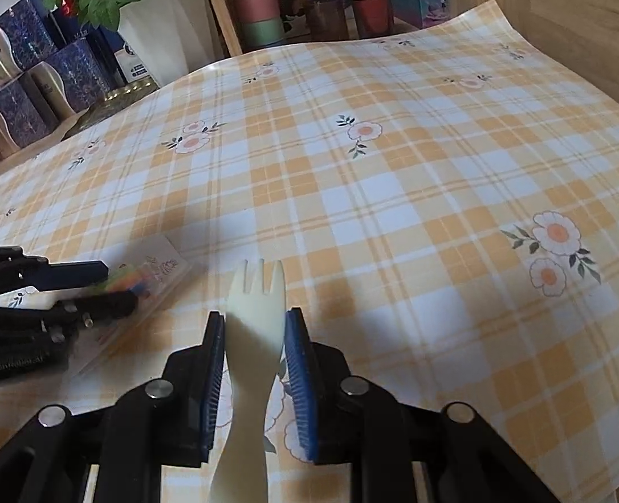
**Depth-wise, which is further back, the spot at (358, 188) or the spot at (113, 53)?**
The spot at (113, 53)

**How far does the spot at (463, 64) lie from the point of view of this shot?**
0.368 m

**Estimate the distance from the camera to the spot at (444, 382).**
0.149 m

**camera to the spot at (187, 115) distance pls**
0.387 m

**Which is closer to the camera if you compare the spot at (456, 265) and the spot at (65, 107)?**
The spot at (456, 265)

